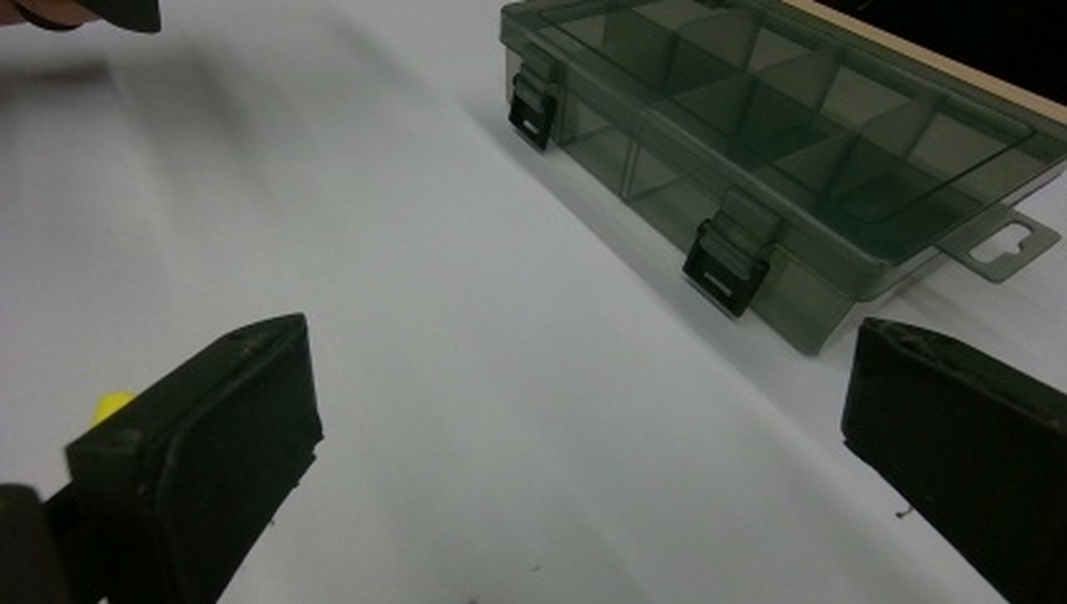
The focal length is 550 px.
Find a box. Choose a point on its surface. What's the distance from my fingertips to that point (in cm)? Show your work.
Where the fingertips would meet: at (575, 333), depth ≈ 11.2 cm
Box: at (829, 167), depth ≈ 20.1 cm
Ahead = object depth - fingertip depth = 20.1 - 11.2 = 8.9 cm
Right of the fingertips ≈ 10.1 cm
Down from the fingertips ≈ -5.6 cm
Distance = √(ahead² + right² + down²) = √(8.9² + 10.1² + (-5.6)²) = 14.6 cm
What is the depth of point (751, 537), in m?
0.14
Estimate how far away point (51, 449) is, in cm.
14.9
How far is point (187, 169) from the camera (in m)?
0.23
